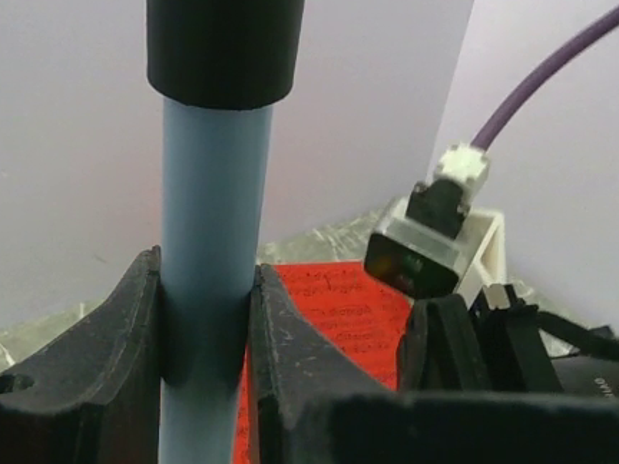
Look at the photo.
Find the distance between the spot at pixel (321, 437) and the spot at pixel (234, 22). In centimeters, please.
The distance is about 7 centimeters.

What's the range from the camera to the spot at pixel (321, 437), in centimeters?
Maybe 4 centimeters.

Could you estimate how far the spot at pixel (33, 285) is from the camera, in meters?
About 0.58 meters from the camera.

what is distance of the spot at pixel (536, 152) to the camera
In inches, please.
That's 30 inches.

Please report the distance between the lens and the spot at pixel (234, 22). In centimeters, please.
9 centimeters or so.

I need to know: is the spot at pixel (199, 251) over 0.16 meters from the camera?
No

